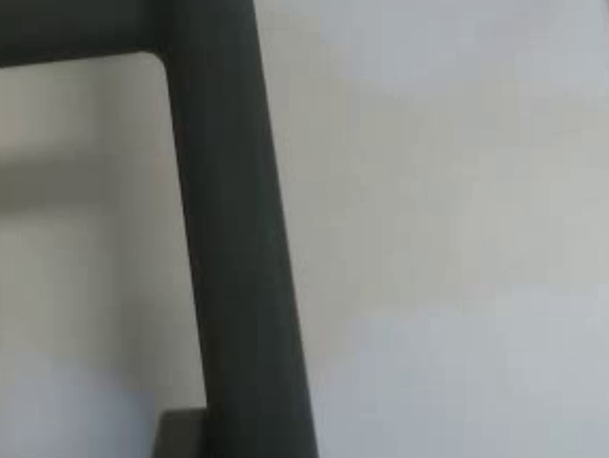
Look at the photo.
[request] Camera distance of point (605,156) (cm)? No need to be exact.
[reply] 28 centimeters
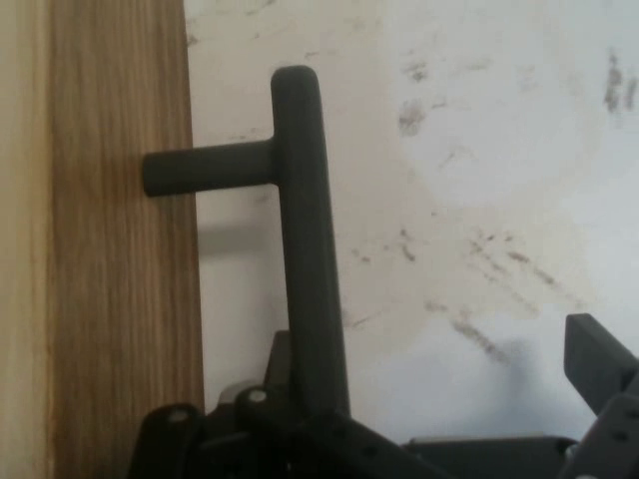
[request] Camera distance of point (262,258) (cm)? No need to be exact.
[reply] 24 centimeters
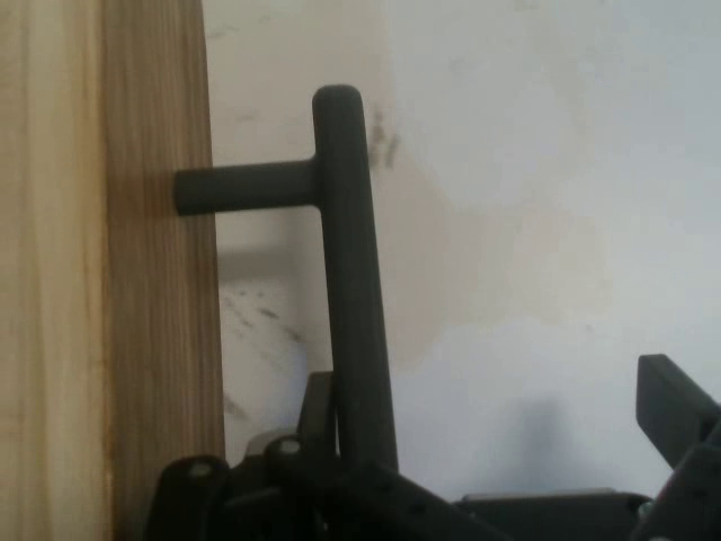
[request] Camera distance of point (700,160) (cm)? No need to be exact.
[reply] 26 centimeters
